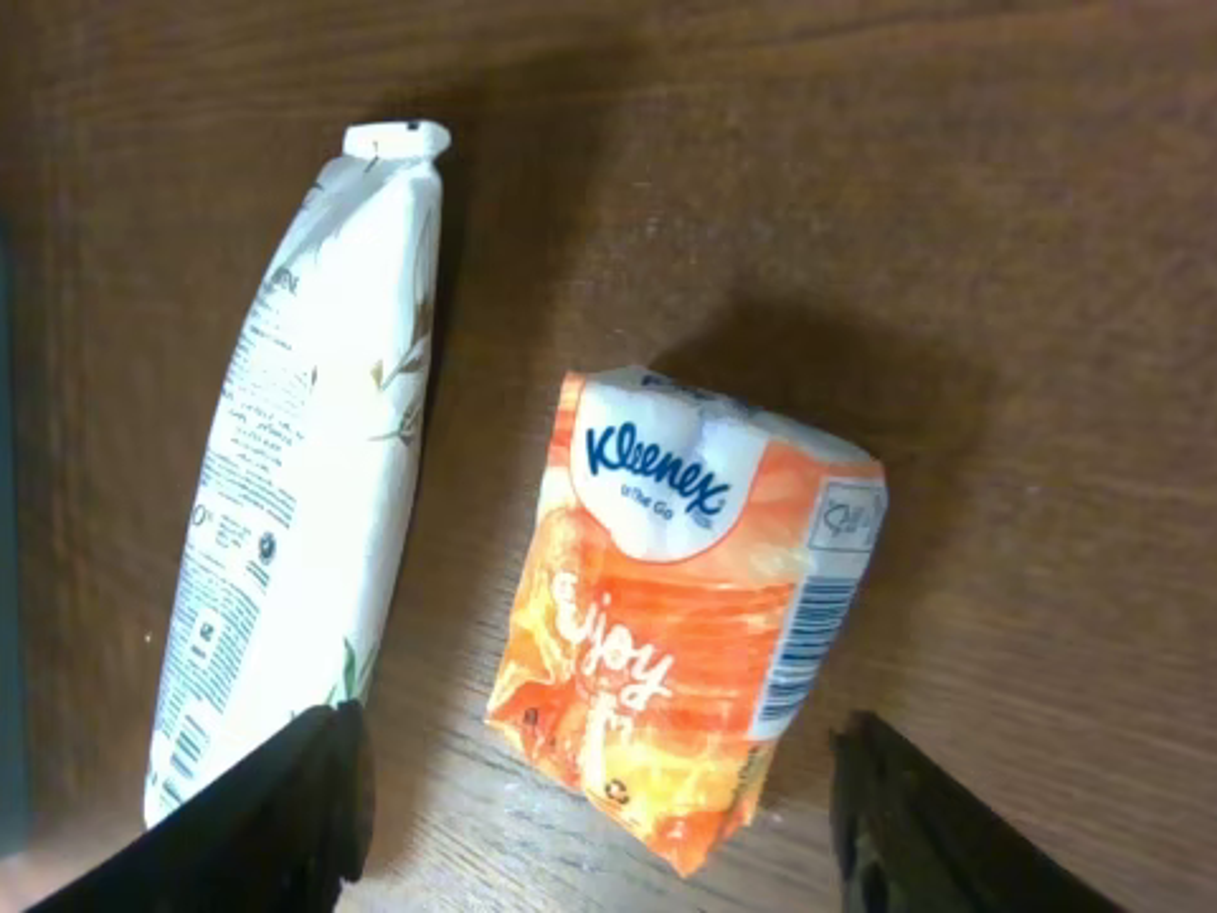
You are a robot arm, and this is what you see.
Q1. so where's the orange tissue pack relative to the camera? x, y, z please, in centimeters, axes x right, y down, z forward.
A1. (2.1, 0.8, 12.7)

Q2. Estimate where the white tube is relative to the camera in 3D, returning x, y, z in centimeters with axes x right, y down, z forward.
A2. (-6.3, 1.3, 18.8)

